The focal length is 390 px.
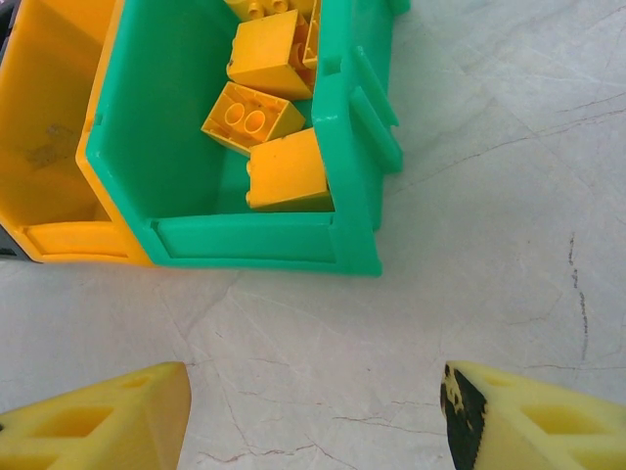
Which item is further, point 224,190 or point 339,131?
point 224,190

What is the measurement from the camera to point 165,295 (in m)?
0.237

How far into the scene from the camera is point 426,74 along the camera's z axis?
0.187 metres

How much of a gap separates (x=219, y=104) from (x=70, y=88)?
5.34 inches

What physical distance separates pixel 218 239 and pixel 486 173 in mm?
119

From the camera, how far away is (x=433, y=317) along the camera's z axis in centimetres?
15.9

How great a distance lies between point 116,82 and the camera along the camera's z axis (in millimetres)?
171

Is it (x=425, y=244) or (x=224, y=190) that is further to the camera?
(x=224, y=190)

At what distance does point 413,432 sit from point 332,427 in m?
0.036

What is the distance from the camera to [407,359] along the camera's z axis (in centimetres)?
16.1

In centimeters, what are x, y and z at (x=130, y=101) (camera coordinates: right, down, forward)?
(-8.2, -6.2, 17.6)

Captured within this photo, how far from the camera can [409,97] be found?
18.9cm

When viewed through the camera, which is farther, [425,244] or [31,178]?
[31,178]

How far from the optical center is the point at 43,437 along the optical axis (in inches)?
2.37

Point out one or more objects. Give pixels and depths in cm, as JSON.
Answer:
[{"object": "green bin", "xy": [254, 240], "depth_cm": 16.3}]

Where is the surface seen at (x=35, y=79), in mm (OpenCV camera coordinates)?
(-181, -103, 252)

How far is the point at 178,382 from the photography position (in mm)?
86

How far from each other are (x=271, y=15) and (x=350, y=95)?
0.133 m
